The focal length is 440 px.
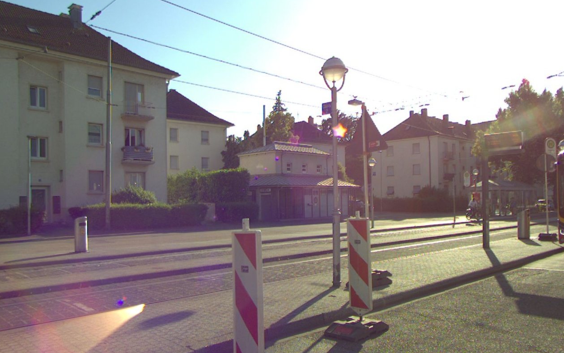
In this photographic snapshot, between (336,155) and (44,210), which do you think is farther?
(44,210)

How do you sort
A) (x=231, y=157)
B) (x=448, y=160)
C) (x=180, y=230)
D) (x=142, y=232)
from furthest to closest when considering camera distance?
(x=448, y=160) > (x=231, y=157) > (x=180, y=230) > (x=142, y=232)

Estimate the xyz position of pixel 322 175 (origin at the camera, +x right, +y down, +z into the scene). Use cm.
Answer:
(341, -3, 3911)

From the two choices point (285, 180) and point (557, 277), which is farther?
point (285, 180)

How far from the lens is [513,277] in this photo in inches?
358

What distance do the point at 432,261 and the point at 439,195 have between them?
47.4 metres

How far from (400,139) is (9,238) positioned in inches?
2265

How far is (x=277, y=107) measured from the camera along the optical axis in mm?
71526

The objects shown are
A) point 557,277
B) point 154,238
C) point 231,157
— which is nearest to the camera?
point 557,277

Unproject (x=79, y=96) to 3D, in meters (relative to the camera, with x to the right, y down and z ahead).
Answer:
(-12.41, -4.73, 26.16)

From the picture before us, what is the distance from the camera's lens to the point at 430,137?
64168mm

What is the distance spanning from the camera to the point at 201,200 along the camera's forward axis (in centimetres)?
3305

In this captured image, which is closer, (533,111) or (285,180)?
(285,180)

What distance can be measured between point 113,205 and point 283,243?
11.2 m

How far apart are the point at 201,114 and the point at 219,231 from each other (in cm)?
3021

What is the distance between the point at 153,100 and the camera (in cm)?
3005

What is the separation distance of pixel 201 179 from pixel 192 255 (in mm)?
21180

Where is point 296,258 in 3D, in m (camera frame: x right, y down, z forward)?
(0.36, 2.09, 11.77)

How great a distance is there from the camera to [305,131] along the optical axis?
76350mm

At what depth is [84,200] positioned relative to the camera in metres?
26.1

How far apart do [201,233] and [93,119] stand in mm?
11553

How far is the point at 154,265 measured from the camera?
979 centimetres

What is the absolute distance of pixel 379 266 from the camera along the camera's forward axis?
371 inches
